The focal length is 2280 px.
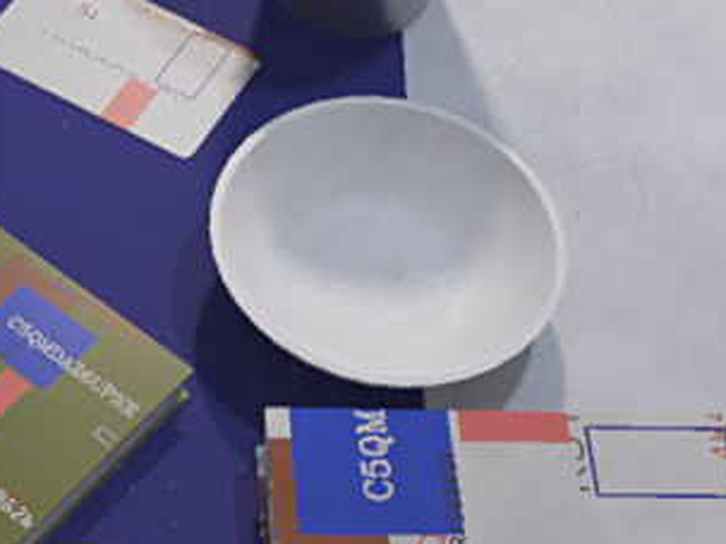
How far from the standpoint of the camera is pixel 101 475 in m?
0.684

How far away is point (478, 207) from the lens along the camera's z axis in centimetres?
75.1

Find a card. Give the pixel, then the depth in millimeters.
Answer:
(118, 56), 782 millimeters

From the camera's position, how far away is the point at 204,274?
735mm

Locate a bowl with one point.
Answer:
(389, 240)

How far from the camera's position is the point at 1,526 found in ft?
2.143
